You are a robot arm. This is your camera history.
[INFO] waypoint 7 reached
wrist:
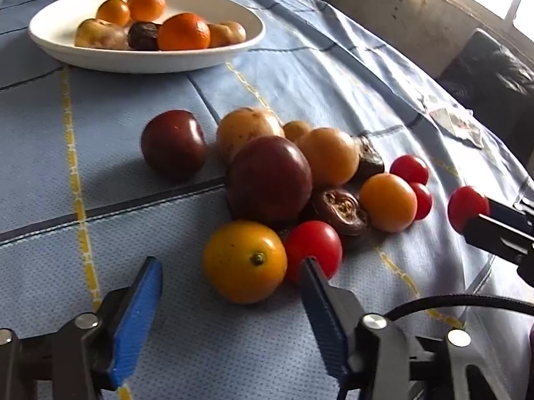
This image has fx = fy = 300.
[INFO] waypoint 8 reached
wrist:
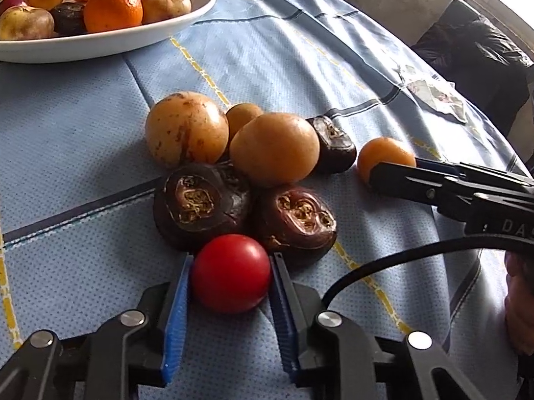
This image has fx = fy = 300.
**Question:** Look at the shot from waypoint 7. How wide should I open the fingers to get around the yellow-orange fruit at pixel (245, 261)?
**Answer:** My estimate is 3.5 cm.

